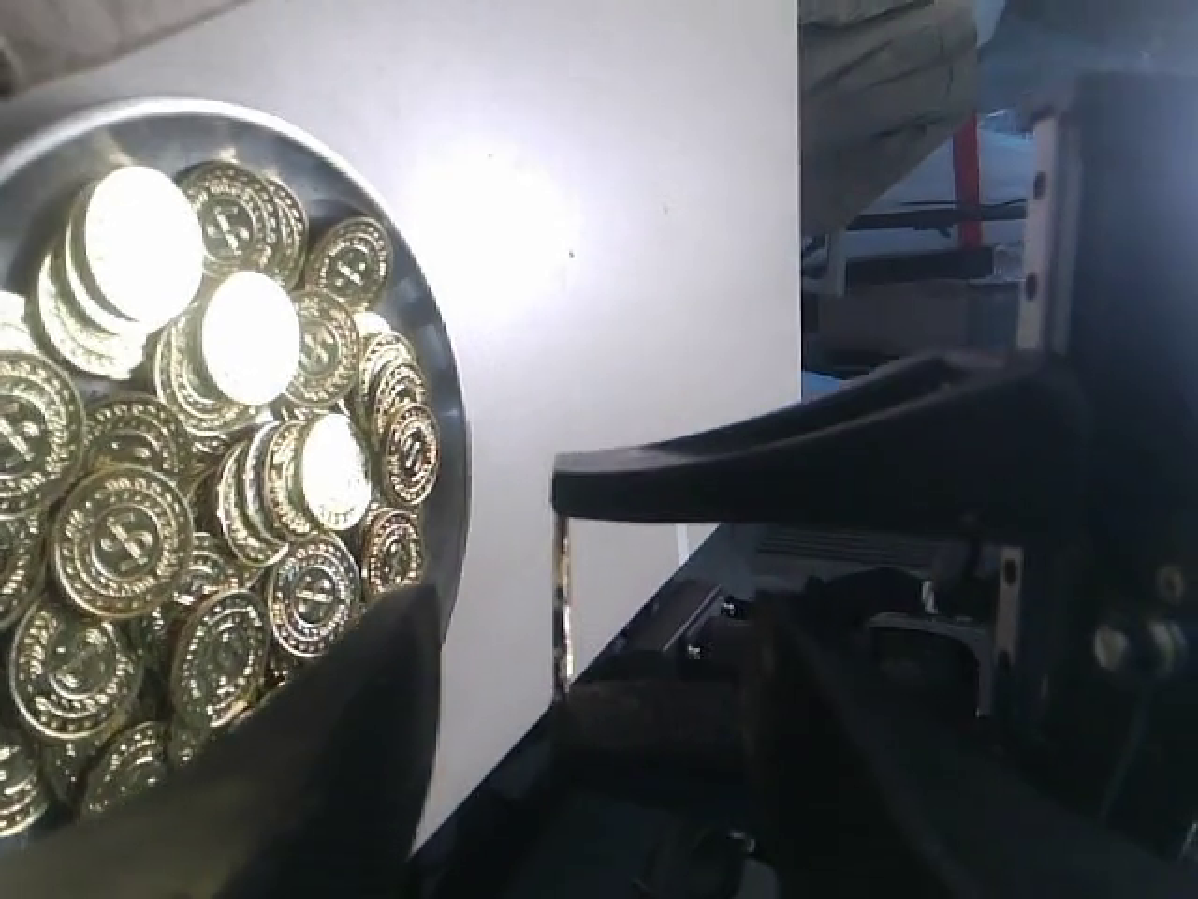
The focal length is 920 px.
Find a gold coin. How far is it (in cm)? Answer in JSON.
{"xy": [122, 542], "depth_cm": 21.2}
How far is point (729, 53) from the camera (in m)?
0.66
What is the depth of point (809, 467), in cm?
13.6
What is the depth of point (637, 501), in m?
0.14
